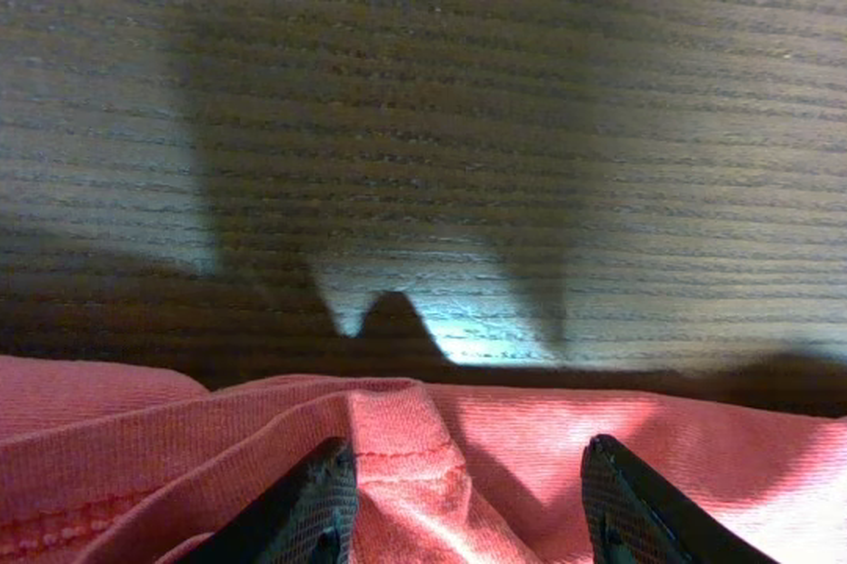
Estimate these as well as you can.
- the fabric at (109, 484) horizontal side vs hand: left
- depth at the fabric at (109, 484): 7.9cm
